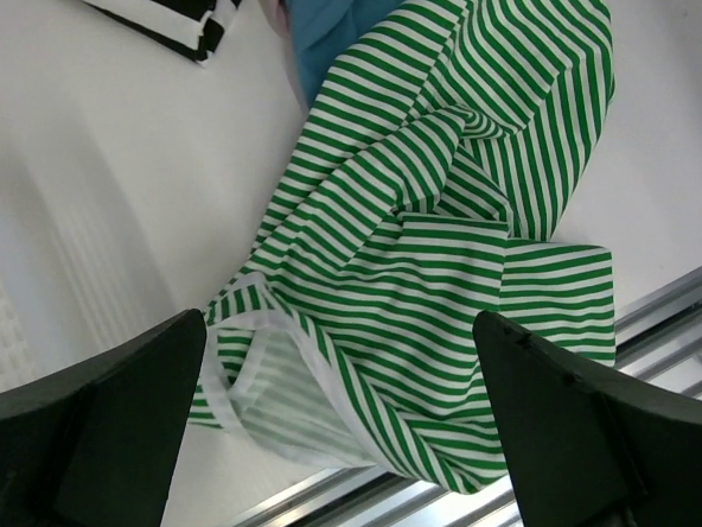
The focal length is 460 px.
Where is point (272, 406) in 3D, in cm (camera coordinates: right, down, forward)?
(-5.6, 10.1, 32.6)

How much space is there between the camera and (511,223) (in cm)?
31.7

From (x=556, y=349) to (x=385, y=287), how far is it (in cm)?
19.9

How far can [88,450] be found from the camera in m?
0.083

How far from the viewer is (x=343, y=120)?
0.297 m

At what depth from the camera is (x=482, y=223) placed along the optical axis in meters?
0.284

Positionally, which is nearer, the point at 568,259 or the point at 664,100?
the point at 568,259

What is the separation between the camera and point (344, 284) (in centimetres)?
31.4

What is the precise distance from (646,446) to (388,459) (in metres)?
0.249

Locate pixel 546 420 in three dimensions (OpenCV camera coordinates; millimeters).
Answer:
(43, 35, 102)

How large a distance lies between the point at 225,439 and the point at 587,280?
0.271 m

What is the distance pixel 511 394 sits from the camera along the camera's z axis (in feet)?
0.402

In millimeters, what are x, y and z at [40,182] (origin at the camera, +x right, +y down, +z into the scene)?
(-218, -57, 321)

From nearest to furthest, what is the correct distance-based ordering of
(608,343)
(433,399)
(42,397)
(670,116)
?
(42,397) → (433,399) → (608,343) → (670,116)

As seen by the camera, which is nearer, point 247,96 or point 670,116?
point 247,96

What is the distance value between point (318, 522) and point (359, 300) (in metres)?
0.165

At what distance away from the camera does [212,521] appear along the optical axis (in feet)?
1.047

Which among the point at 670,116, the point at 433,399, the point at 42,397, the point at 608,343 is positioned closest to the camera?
the point at 42,397

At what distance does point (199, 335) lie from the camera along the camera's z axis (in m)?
0.149

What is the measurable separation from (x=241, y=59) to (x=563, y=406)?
0.328m

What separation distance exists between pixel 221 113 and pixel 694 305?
1.298ft

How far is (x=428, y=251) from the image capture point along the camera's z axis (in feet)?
0.958
